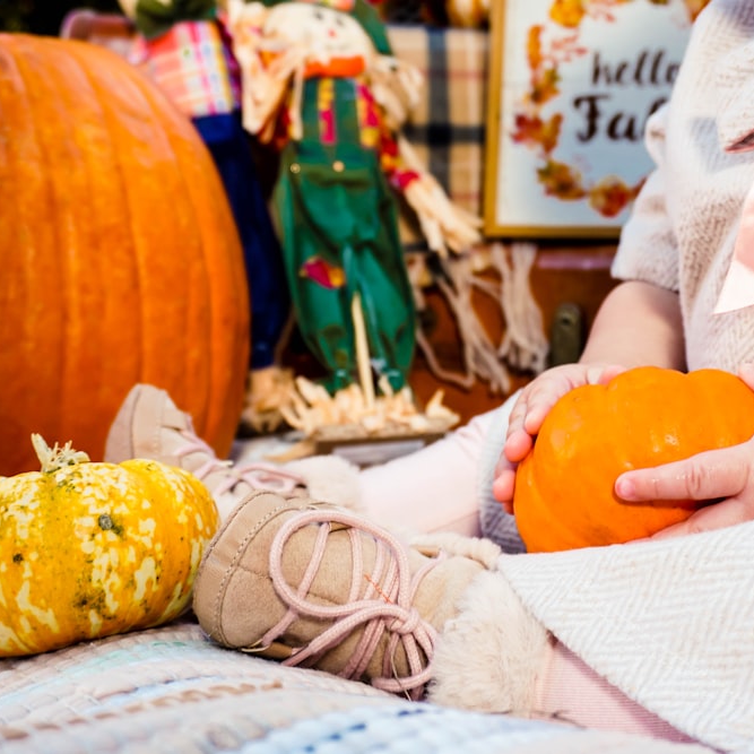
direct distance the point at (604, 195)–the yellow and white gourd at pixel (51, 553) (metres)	0.54
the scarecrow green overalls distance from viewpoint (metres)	0.73
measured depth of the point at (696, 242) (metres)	0.45
